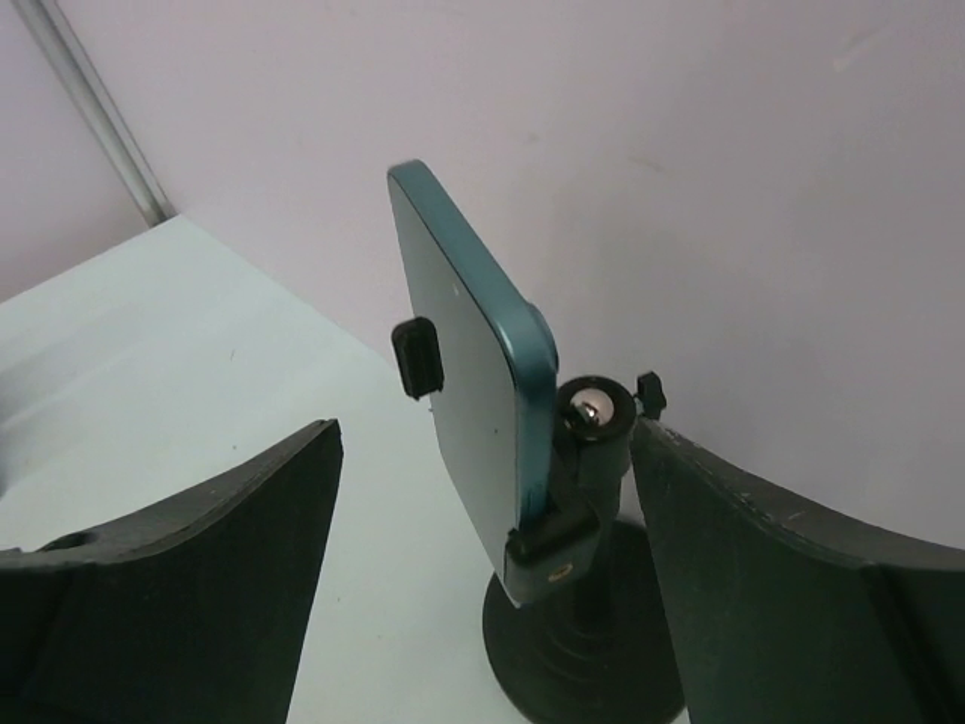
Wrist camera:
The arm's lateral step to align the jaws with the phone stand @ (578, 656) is 4.5 cm to the right.
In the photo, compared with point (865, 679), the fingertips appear higher.
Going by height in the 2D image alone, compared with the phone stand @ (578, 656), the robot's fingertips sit higher.
